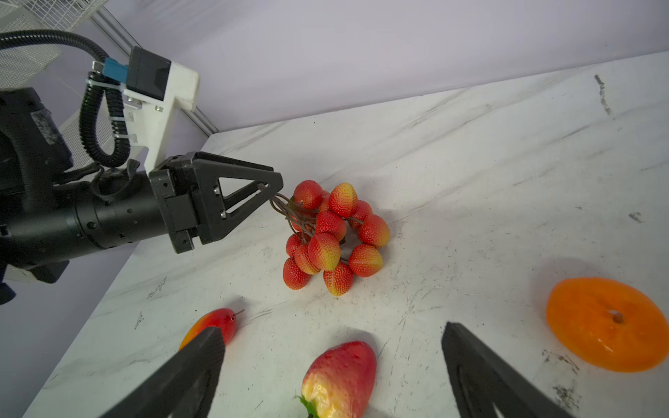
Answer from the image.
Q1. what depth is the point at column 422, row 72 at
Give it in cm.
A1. Somewhere near 42.2 cm.

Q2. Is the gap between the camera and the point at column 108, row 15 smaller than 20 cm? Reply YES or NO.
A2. NO

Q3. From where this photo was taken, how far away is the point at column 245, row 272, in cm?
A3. 37.9 cm from the camera.

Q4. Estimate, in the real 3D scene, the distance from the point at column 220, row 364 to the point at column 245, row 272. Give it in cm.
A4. roughly 30.1 cm

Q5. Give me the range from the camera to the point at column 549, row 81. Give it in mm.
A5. Roughly 328 mm from the viewpoint.

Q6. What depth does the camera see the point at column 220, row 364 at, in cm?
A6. Maybe 9.5 cm.

